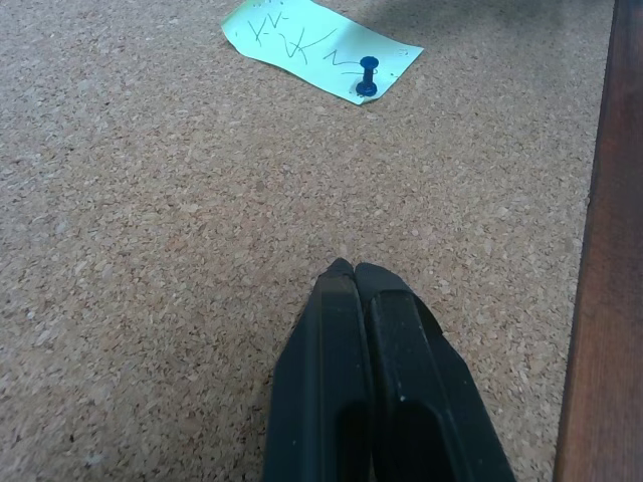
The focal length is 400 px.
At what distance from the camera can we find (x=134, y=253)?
105 mm

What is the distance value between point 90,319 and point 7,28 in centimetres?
13.8

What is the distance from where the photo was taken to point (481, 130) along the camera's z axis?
5.59 inches

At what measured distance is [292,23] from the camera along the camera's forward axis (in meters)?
0.173

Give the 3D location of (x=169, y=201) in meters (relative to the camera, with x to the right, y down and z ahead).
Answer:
(-0.044, -0.012, 0.115)

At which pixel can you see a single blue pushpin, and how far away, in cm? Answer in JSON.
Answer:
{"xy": [367, 79], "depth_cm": 14.4}

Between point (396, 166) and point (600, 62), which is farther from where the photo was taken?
point (600, 62)

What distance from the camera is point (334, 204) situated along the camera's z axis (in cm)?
11.9

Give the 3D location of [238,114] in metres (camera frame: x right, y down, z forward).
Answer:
(-0.029, -0.045, 0.137)

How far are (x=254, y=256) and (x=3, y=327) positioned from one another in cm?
6.1

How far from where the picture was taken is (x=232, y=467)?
0.080m

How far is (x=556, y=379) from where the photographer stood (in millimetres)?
94

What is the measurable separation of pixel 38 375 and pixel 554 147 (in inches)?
6.61

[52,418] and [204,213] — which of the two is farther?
[204,213]

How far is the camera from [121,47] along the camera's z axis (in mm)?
154

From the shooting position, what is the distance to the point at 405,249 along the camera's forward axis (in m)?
0.111

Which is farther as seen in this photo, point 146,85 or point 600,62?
point 600,62

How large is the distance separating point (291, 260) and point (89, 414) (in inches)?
2.26
